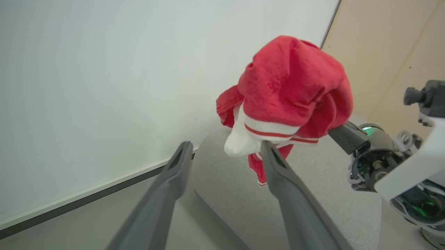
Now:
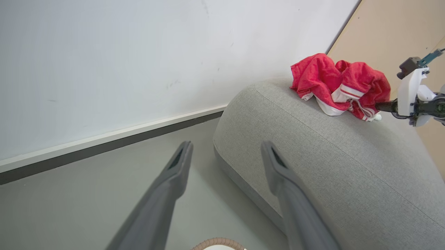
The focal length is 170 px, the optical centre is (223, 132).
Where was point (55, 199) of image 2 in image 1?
[70, 239]
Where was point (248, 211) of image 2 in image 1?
[220, 240]
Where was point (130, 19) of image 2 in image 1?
[115, 112]
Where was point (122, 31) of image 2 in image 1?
[110, 119]
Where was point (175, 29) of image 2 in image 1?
[148, 108]
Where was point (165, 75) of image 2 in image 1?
[146, 138]
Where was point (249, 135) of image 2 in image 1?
[205, 178]
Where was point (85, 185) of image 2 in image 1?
[91, 227]
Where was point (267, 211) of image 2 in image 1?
[231, 238]
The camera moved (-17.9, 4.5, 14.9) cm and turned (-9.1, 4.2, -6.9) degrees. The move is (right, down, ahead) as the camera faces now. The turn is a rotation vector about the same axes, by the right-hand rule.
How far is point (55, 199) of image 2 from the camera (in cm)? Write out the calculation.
Same point in image 1: (70, 239)
Lens distortion: too large to triangulate
Depth: about 37.1 cm
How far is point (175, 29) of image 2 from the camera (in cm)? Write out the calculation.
Same point in image 1: (148, 108)
Lens distortion: small
Corrected for the turn = (148, 108) rotated by (9.1, -4.2, 6.9) degrees = (135, 68)
Parallax in x = 135 - 175 = -40 px
Pixels from centre = 135 - 223 = -88 px
Depth = (focal length * move right - pixels from centre * move ahead) / parallax = (170 * (-17.9) - (-88) * 14.9) / (-40) = (-3043 - (-1311.2)) / (-40) = -1731.8 / (-40) = 43.3 cm
